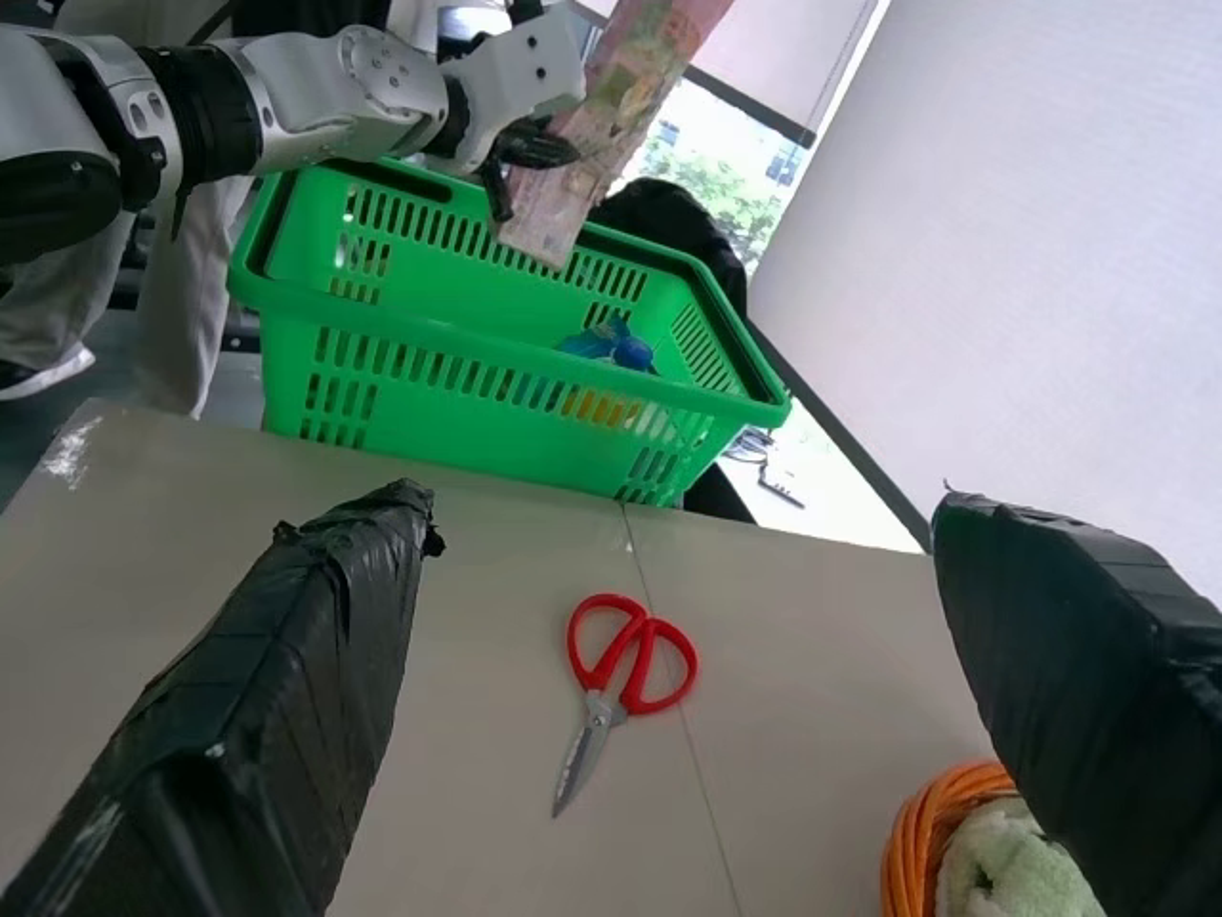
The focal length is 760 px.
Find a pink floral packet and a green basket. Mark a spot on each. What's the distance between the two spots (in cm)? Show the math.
Pink floral packet: pixel (606, 100), depth ≈ 47.3 cm
Green basket: pixel (501, 369), depth ≈ 49.0 cm
Difference in the image plane ≈ 18.2 cm
Depth difference = 49.0 − 47.3 = 1.7 cm
Straight-line distance = √(difference in the image plane² + depth difference²) = √(18.2² + 1.7²) = 18.3 cm
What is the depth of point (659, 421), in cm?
55.2
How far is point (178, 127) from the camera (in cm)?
29.7
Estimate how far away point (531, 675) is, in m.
0.431
